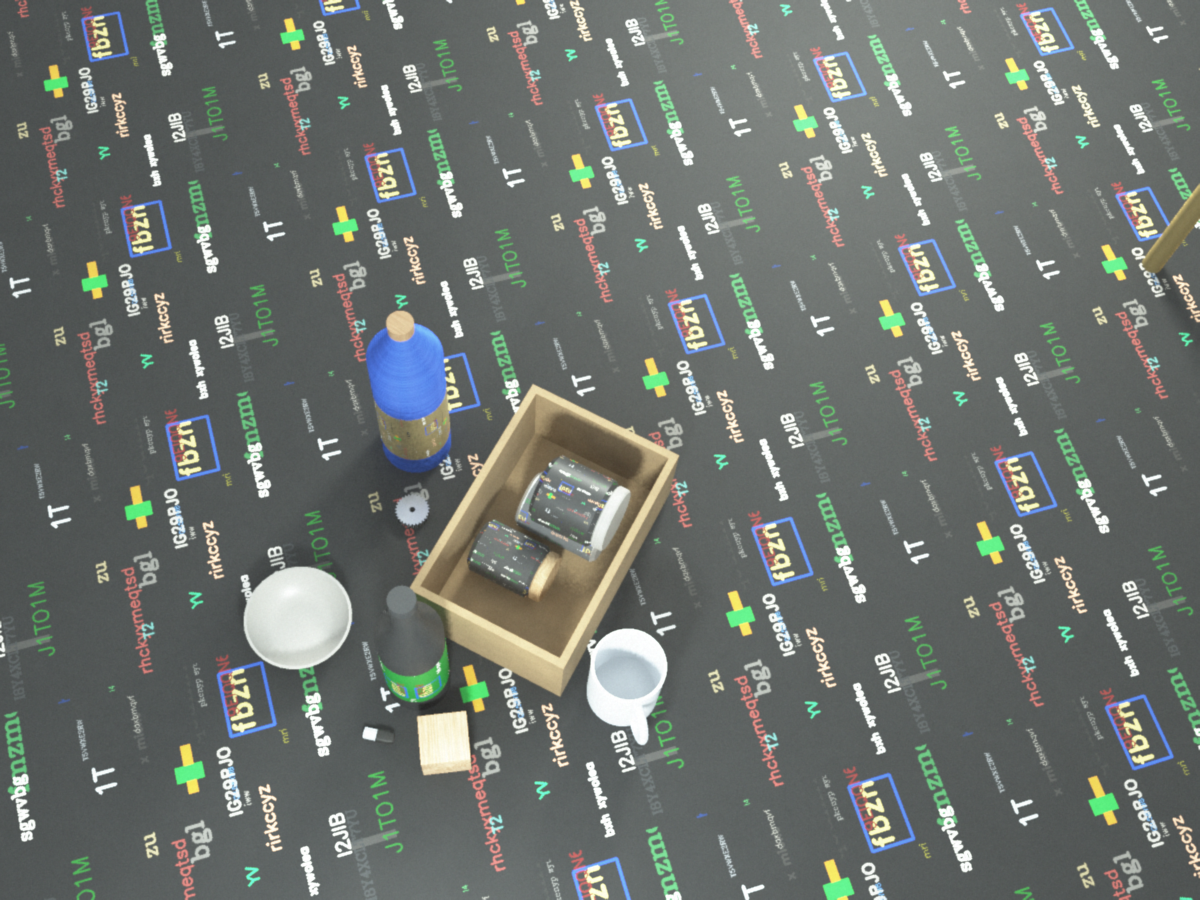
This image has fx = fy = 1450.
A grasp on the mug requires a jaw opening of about 9 centimetres.
